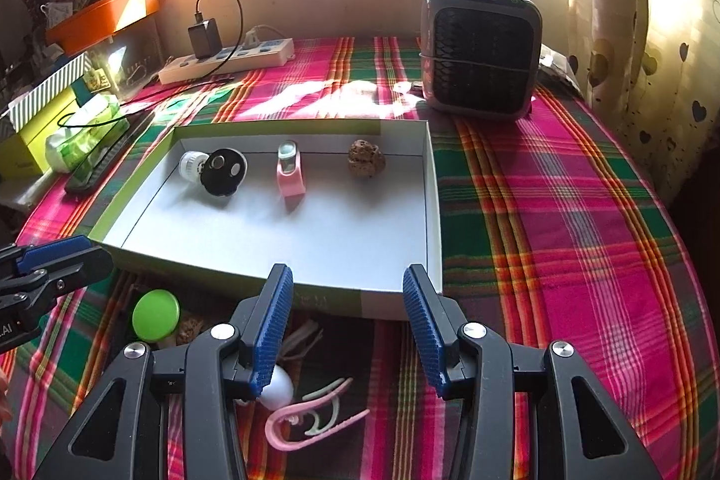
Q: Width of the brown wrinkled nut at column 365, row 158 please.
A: 0.027 meters
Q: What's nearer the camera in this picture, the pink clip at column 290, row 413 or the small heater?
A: The pink clip
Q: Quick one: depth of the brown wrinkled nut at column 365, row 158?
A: 0.222 meters
